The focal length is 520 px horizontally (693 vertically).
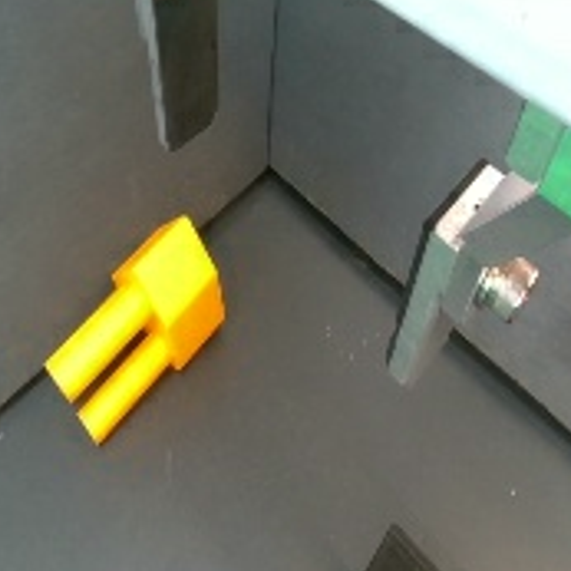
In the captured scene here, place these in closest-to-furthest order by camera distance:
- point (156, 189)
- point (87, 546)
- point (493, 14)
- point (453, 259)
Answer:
point (493, 14) → point (453, 259) → point (87, 546) → point (156, 189)

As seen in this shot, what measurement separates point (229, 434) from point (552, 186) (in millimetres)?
244

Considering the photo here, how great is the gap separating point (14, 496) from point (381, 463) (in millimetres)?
215

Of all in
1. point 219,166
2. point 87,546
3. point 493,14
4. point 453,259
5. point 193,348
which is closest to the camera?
point 493,14

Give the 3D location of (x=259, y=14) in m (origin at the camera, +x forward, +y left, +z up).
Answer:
(0.407, 0.021, 0.156)

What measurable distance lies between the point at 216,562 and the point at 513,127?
266mm

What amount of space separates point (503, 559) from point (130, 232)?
0.896 ft

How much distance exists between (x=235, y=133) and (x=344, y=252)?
107 millimetres

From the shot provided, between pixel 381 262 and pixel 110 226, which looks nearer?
pixel 110 226

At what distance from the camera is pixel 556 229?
0.098 metres

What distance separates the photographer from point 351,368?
0.338m

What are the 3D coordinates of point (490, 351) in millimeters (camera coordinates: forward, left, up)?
(331, -128, -32)

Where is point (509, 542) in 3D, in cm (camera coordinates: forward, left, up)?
(28.6, -12.4, -10.7)

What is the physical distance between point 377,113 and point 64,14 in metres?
0.214

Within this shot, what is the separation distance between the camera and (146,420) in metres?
0.312

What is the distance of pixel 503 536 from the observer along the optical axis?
28.8 centimetres

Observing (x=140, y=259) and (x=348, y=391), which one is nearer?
(x=140, y=259)

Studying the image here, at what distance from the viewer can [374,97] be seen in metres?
0.375

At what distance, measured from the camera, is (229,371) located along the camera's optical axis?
1.090 feet

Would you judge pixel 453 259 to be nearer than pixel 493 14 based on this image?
No

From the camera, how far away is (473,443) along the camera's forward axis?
0.315m

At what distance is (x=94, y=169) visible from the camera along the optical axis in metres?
0.335

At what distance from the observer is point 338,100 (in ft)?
1.272
